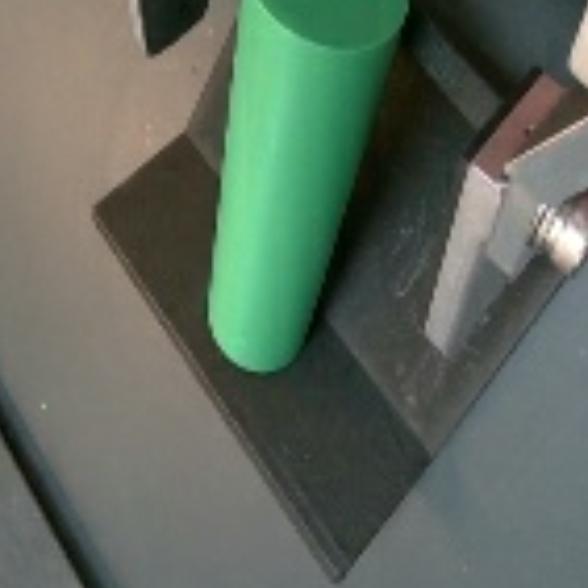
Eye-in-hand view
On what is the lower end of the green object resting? A dark, flat-edged base
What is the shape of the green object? The green object is cylindrical.
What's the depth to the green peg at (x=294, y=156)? 0.136 m
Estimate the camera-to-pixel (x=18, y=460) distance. 0.306 m
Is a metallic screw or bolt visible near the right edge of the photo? Yes, a shiny metallic screw or bolt is visible near the right edge.
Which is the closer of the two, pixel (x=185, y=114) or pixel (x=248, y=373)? pixel (x=248, y=373)
